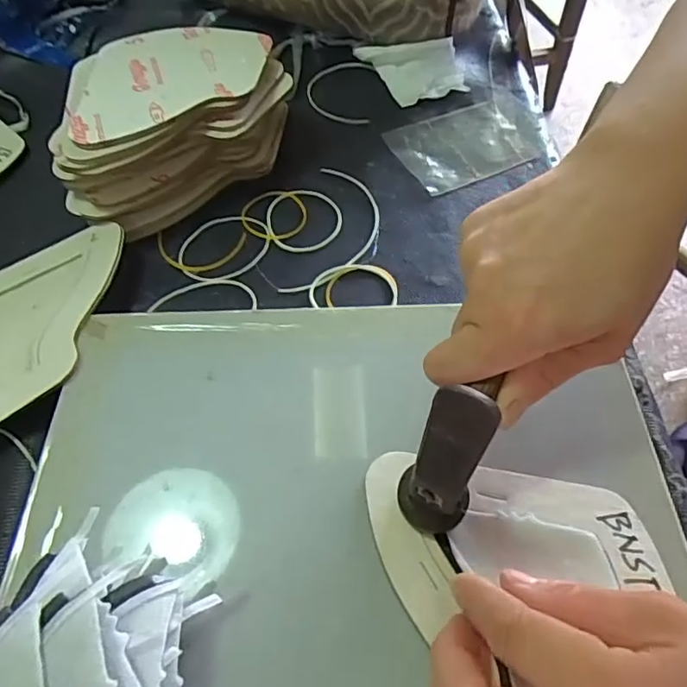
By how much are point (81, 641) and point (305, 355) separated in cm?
16.0

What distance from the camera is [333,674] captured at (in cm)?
21.7

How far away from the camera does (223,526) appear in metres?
0.245

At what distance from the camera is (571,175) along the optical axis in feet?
0.718

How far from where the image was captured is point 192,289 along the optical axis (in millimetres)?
347

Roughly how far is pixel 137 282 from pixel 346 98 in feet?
0.738

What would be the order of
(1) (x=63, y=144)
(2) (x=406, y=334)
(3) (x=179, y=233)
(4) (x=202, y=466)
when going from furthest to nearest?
(3) (x=179, y=233)
(1) (x=63, y=144)
(2) (x=406, y=334)
(4) (x=202, y=466)

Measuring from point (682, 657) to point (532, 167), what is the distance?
0.324 meters

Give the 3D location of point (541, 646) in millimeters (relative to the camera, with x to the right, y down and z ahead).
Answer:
(60, 92, 170)

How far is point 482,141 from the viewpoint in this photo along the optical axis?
1.377 feet

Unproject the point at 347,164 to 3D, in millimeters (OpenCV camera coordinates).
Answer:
(3, -130, 406)

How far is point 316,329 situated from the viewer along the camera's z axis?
0.994 feet

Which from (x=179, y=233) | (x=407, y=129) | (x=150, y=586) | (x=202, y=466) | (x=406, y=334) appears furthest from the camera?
(x=407, y=129)

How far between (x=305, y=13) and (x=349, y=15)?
0.134ft

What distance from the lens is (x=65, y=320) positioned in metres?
0.315

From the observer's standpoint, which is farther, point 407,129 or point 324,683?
point 407,129

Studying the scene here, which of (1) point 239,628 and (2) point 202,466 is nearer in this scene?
(1) point 239,628

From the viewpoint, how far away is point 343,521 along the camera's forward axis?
0.809ft

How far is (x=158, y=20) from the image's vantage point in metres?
0.525

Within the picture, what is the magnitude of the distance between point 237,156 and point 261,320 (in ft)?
0.471

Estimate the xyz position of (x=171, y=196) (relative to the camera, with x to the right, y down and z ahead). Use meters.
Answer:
(-0.114, -0.097, 0.370)

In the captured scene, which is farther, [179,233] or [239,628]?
[179,233]

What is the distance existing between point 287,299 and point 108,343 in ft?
0.344
